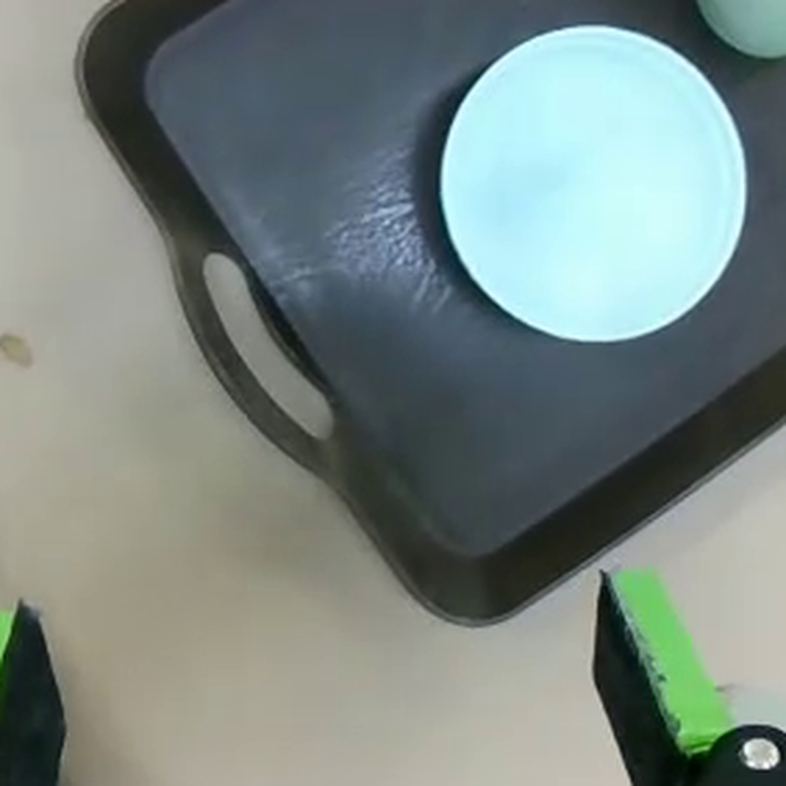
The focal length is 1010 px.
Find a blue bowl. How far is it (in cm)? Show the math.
Position in the image: (592, 184)
Edge pixels: (592, 26), (592, 340)
Span in the image = 340 - 26 = 314 px
Real span: about 11.3 cm
Depth = focal length * real span / span in the image = 1010 * 11.3 / 314 = 36.3 cm
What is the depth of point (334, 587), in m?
0.411
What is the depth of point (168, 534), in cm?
40.2
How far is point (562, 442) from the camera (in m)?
0.413
